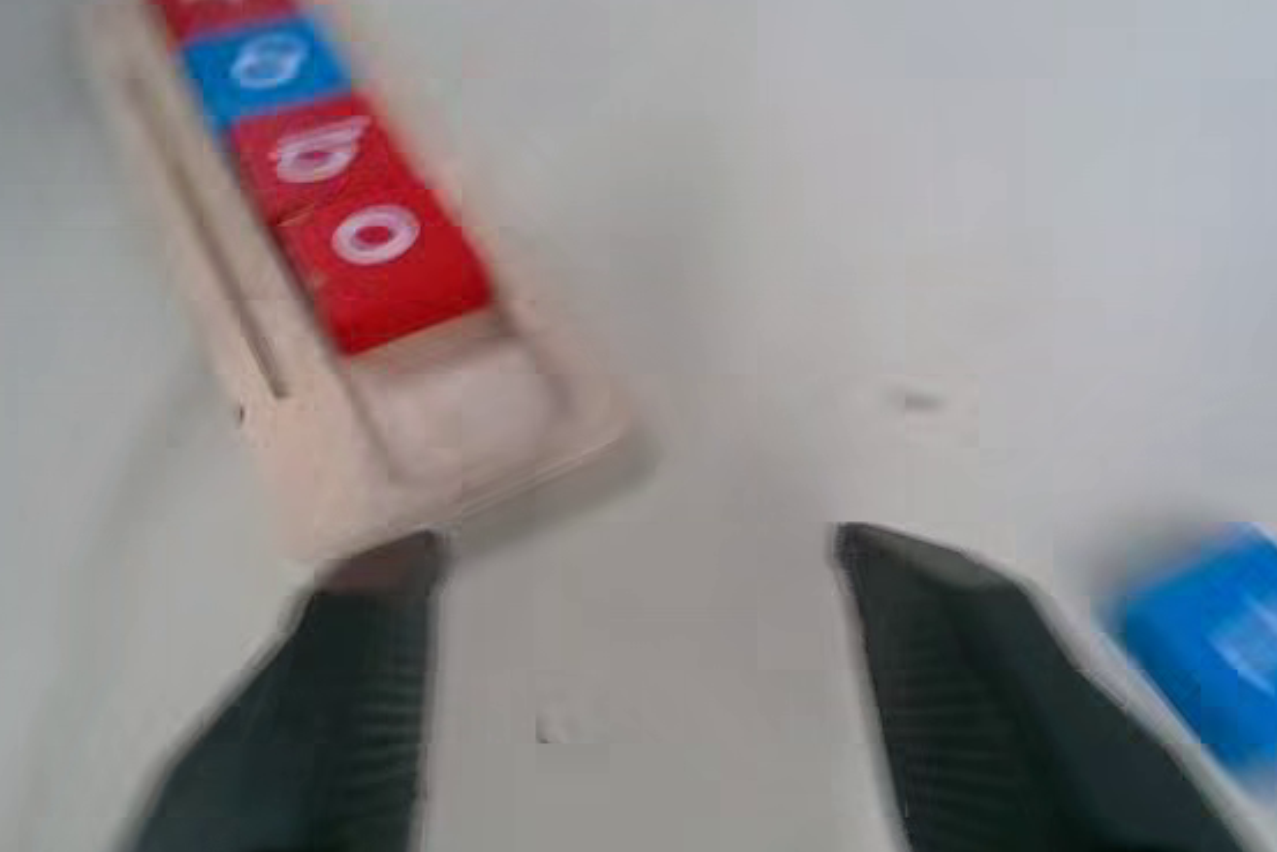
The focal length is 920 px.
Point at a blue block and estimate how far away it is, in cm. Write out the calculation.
Position in the image: (269, 68)
Opposite edges: (196, 87), (329, 48)
Span in the image = √((329 − 196)² + (87 − 48)²) = 139 px
Real span ≈ 2.8 cm
Depth = focal length × real span ÷ span in the image = 920 × 2.8 ÷ 139 = 18.5 cm
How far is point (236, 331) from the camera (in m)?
0.154
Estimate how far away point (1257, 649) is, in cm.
12.5
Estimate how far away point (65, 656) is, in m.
0.131
